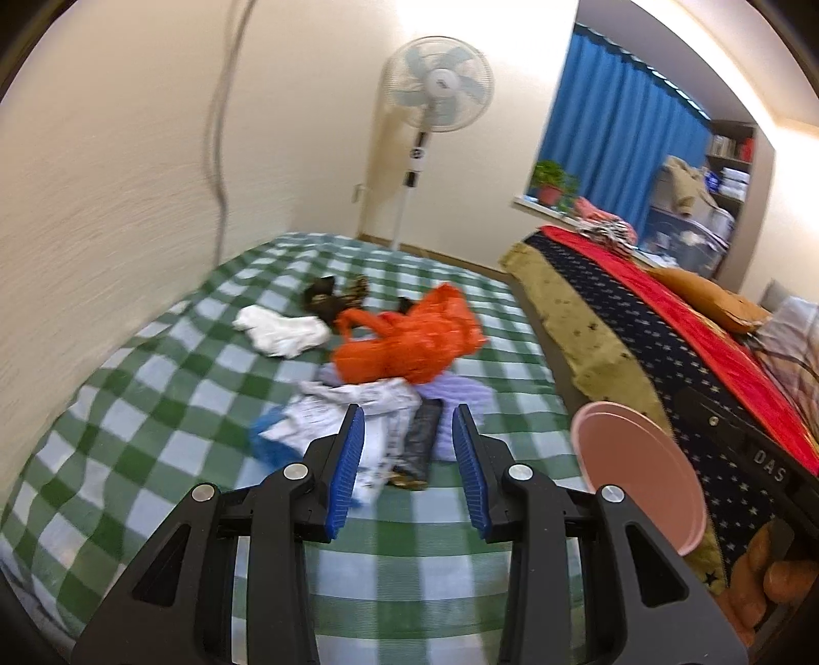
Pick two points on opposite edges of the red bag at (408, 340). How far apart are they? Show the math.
Physical size ~ 12.5 cm
Endpoints: (333, 360), (477, 322)
Size in the image = sqrt((477 - 333)**2 + (360 - 322)**2) = 149 px
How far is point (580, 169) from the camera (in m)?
1.86
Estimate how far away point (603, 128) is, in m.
1.66
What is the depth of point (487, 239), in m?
1.60
